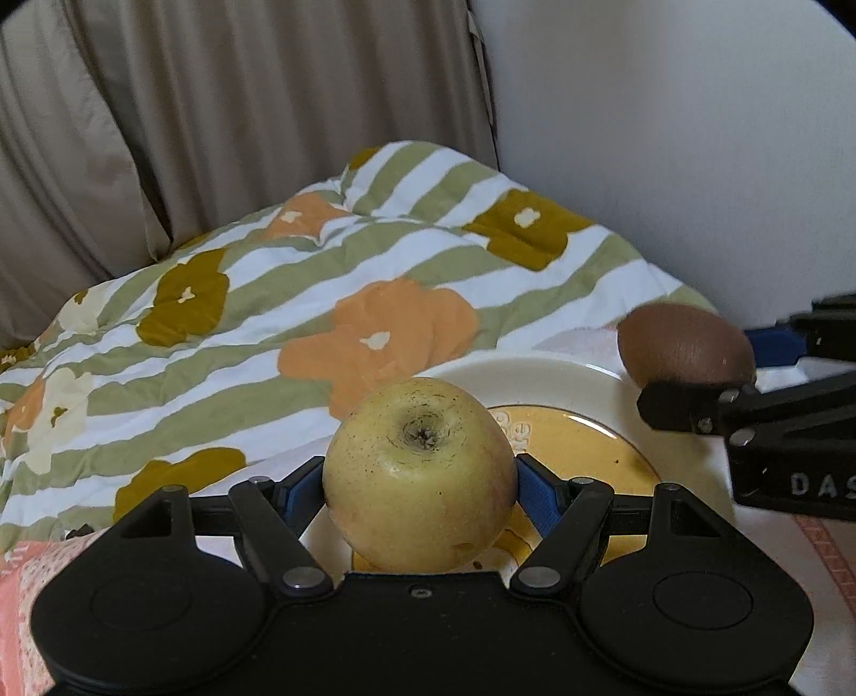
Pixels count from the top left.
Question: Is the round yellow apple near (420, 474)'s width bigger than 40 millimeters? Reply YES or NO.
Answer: YES

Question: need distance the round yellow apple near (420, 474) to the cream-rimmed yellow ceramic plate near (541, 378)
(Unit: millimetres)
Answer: About 125 millimeters apart.

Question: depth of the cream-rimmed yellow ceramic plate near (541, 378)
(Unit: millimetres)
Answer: I'd say 214 millimeters.

